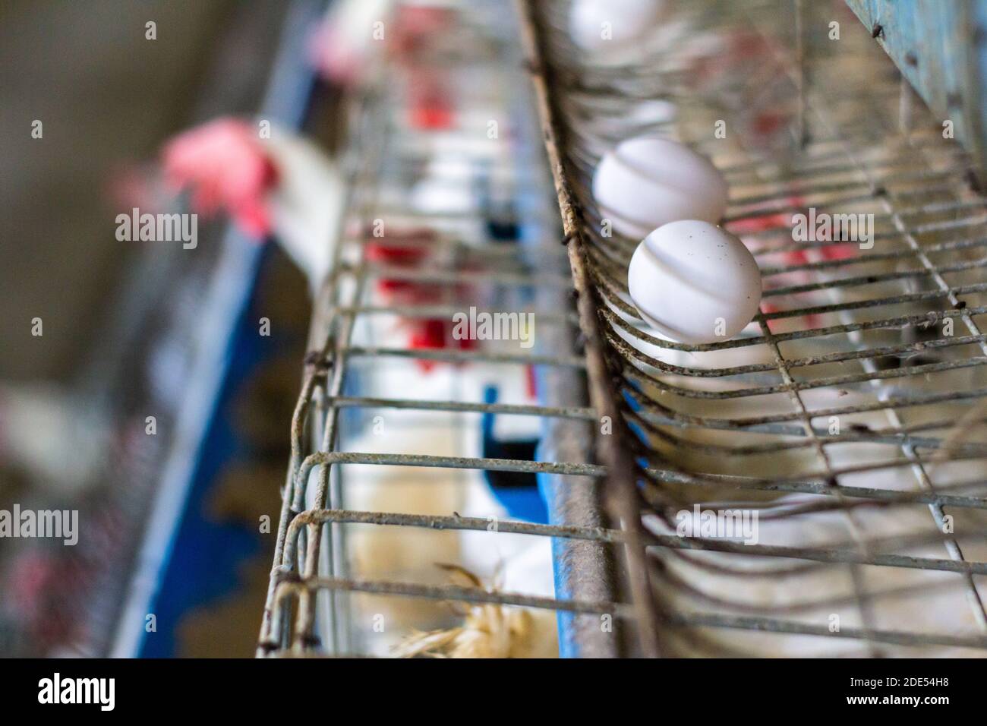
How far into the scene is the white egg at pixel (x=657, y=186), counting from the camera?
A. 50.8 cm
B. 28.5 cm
A. 50.8 cm
